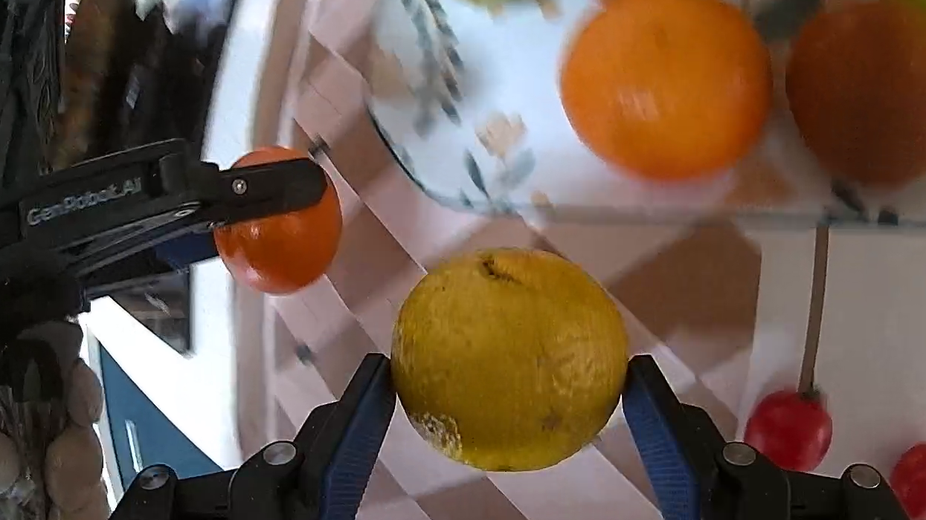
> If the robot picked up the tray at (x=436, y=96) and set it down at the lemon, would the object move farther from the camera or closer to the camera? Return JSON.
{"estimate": "closer"}
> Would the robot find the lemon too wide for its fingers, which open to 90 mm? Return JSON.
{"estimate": false}
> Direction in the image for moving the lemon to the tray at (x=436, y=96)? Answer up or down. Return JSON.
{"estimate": "up"}
